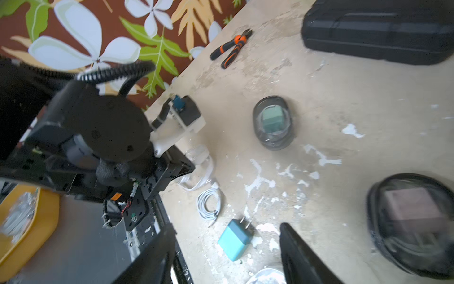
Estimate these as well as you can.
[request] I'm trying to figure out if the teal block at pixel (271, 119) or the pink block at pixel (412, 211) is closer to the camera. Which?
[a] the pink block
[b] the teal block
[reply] a
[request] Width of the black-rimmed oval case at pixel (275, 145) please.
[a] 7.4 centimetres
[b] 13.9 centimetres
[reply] a
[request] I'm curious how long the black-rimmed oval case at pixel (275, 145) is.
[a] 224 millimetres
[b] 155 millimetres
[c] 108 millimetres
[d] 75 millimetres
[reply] c
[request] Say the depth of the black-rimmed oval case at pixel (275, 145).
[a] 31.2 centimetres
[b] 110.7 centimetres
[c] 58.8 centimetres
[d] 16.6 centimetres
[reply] a
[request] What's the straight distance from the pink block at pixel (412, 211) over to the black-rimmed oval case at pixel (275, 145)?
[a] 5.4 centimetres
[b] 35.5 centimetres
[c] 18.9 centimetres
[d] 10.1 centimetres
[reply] c
